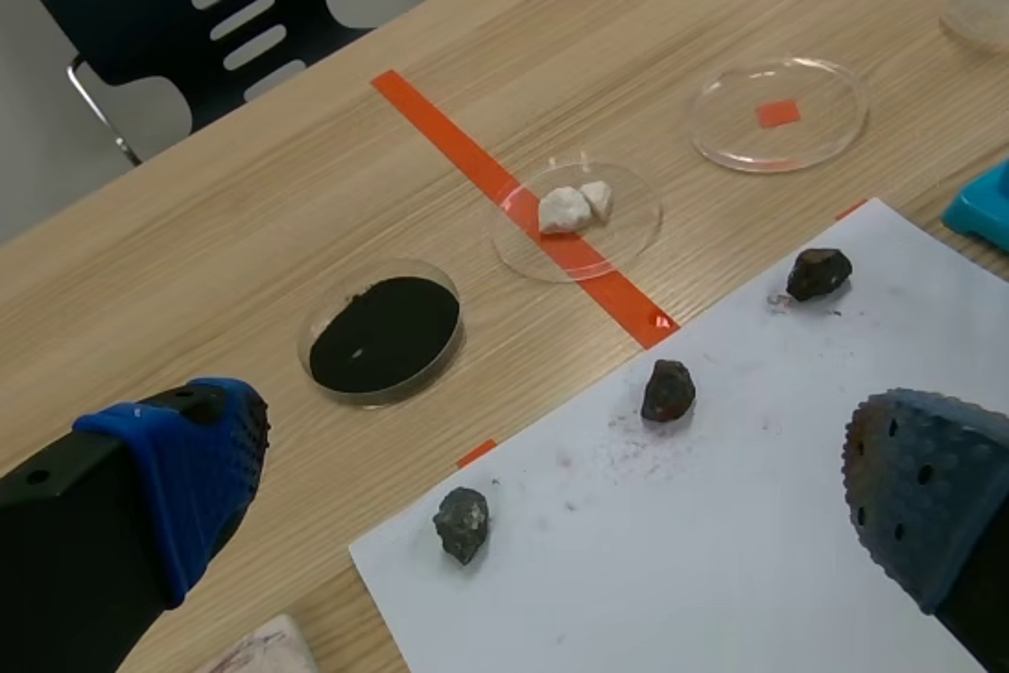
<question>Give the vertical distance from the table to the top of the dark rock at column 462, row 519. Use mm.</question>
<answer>20 millimeters.</answer>
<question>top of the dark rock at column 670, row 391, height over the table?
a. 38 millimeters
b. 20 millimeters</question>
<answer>b. 20 millimeters</answer>
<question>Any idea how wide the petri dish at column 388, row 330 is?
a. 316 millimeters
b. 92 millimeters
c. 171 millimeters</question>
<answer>b. 92 millimeters</answer>
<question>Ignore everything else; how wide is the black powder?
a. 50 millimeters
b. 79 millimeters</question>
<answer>b. 79 millimeters</answer>
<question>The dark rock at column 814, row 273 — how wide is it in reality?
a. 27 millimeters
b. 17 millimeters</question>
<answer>a. 27 millimeters</answer>
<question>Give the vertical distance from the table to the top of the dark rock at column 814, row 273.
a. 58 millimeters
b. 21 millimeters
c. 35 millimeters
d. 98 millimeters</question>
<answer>b. 21 millimeters</answer>
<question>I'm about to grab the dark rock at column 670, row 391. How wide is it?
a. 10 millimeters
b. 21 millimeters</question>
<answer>b. 21 millimeters</answer>
